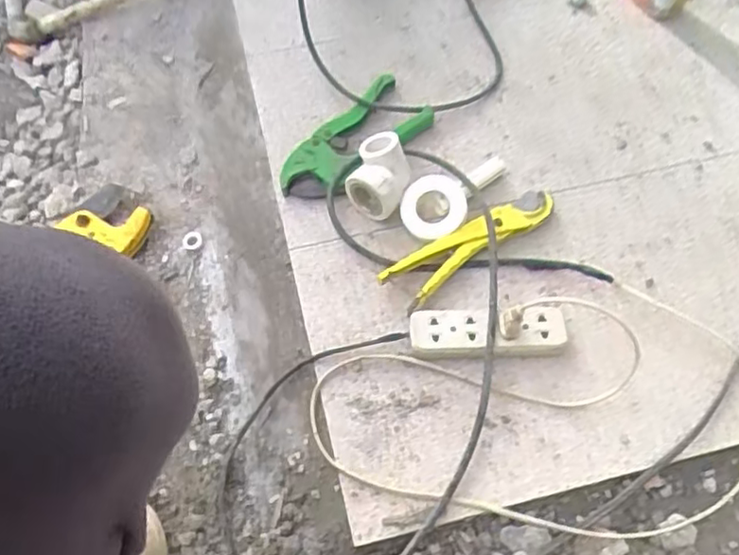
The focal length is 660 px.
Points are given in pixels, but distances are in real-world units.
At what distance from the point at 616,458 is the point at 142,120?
66.7 cm

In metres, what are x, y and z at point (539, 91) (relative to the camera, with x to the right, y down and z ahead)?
(0.200, -0.218, 0.771)

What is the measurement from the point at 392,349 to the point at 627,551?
0.262 m

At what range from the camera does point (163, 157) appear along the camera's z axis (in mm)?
771

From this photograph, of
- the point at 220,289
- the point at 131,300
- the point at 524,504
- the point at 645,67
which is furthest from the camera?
the point at 645,67

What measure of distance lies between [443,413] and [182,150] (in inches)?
17.34

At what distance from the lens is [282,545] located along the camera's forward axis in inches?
22.40

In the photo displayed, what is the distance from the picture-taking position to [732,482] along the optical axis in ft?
1.909

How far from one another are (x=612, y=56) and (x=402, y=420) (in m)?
0.507

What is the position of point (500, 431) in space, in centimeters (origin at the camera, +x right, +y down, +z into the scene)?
(11.7, 13.8, 58.9)

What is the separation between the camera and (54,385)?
0.674 feet

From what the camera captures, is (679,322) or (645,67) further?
(645,67)

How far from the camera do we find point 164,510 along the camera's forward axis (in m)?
0.598

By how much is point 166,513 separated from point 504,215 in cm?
43.1

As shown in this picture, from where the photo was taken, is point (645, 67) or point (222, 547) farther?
point (645, 67)

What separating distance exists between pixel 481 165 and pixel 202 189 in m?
0.319

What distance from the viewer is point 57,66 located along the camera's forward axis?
0.881m

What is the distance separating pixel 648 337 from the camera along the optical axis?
24.62 inches

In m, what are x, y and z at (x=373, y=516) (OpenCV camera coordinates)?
(0.003, 0.202, 0.556)

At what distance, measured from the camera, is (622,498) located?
0.568 meters

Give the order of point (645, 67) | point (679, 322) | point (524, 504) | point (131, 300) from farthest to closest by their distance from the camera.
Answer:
point (645, 67) → point (679, 322) → point (524, 504) → point (131, 300)

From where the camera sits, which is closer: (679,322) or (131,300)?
(131,300)

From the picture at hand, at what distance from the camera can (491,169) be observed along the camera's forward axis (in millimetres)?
705
